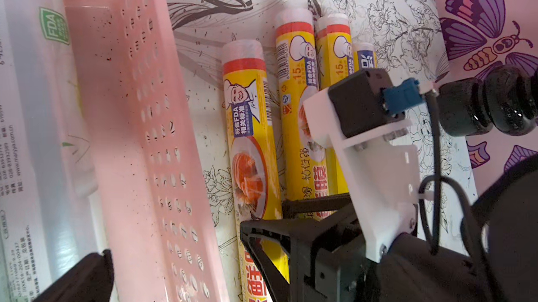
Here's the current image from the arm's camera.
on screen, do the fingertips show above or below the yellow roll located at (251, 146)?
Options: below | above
below
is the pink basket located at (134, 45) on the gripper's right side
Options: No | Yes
No
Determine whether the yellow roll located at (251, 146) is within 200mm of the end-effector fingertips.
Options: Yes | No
Yes
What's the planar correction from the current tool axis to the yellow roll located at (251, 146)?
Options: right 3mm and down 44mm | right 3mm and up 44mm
right 3mm and down 44mm
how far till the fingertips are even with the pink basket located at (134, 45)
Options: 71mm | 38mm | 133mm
133mm
